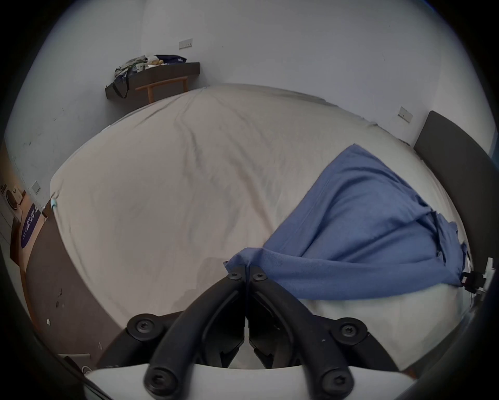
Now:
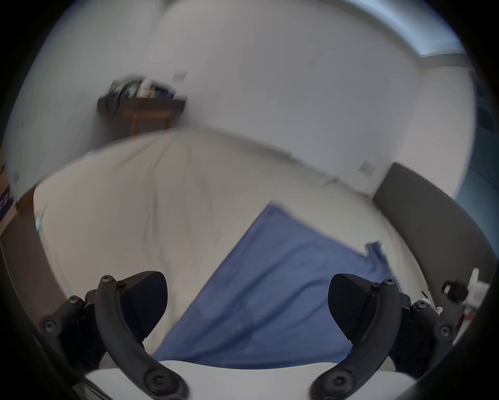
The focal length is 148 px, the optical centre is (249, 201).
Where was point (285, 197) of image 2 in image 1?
[335, 131]
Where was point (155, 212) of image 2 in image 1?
[193, 146]
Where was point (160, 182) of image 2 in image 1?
[193, 122]
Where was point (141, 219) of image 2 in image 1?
[176, 155]
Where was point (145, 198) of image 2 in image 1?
[178, 137]
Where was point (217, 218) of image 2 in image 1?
[272, 145]
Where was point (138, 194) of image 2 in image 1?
[168, 136]
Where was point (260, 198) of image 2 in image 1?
[312, 129]
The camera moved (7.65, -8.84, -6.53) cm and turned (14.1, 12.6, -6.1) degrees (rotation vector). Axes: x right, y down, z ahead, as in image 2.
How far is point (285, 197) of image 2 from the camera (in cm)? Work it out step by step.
Same point in image 1: (335, 131)
Lens distortion: too large to triangulate
Depth ≈ 63.2 cm
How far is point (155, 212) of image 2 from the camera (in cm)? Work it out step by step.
Same point in image 1: (193, 146)
Lens distortion: too large to triangulate
Depth ≈ 33.0 cm
